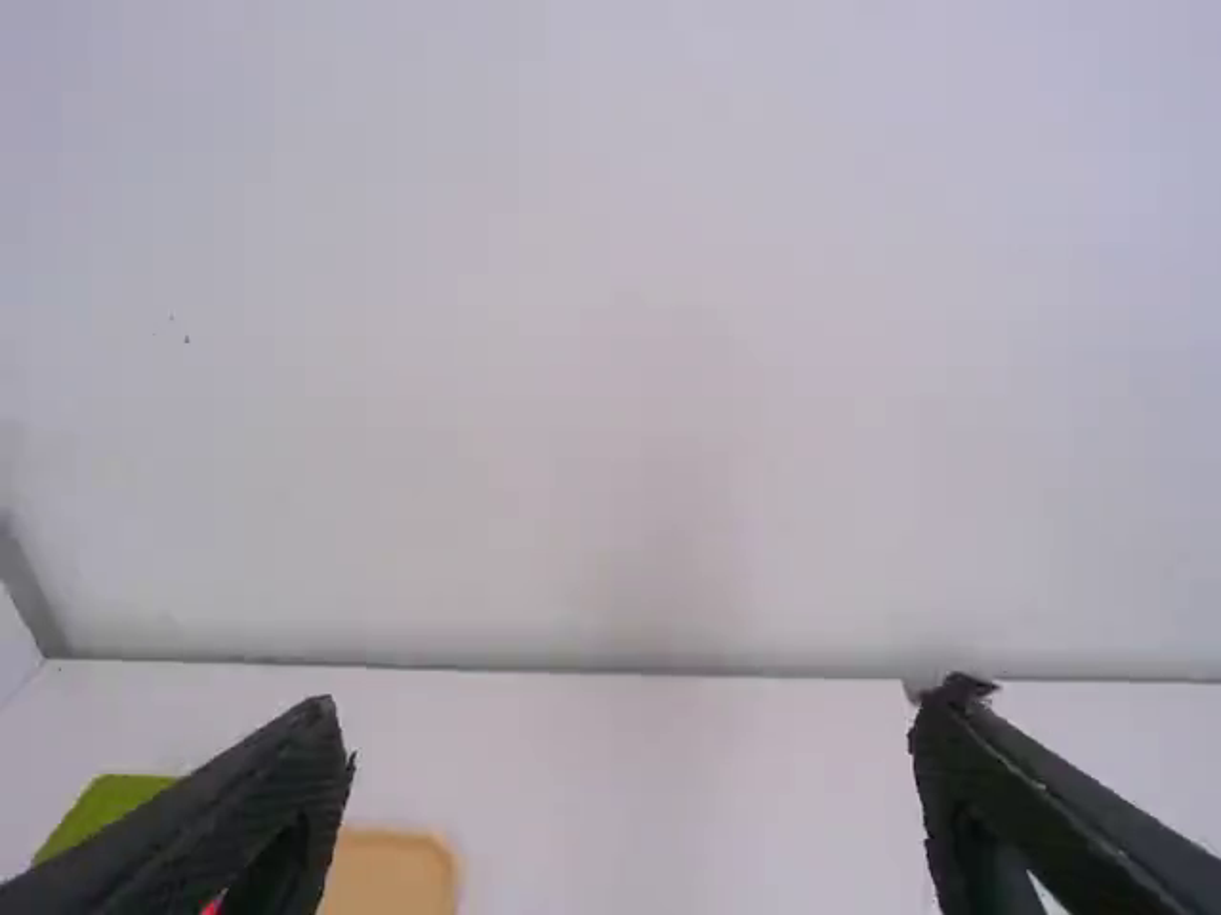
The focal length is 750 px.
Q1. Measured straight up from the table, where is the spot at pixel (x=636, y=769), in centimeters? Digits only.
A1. 0.0

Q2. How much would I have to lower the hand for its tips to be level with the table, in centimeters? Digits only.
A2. 37.5

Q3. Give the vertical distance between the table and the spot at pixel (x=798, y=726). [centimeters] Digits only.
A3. 0.0

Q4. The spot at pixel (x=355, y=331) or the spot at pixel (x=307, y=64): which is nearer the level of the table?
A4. spot at pixel (x=355, y=331)

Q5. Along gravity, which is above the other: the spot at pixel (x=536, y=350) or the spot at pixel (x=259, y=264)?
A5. spot at pixel (x=259, y=264)

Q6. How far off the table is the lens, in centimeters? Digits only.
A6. 45.1

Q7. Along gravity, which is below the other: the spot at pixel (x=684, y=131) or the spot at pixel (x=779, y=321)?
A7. spot at pixel (x=779, y=321)

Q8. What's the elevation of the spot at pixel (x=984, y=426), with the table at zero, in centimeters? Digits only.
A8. 22.6

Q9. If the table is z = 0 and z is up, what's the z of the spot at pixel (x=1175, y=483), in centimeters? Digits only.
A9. 18.2

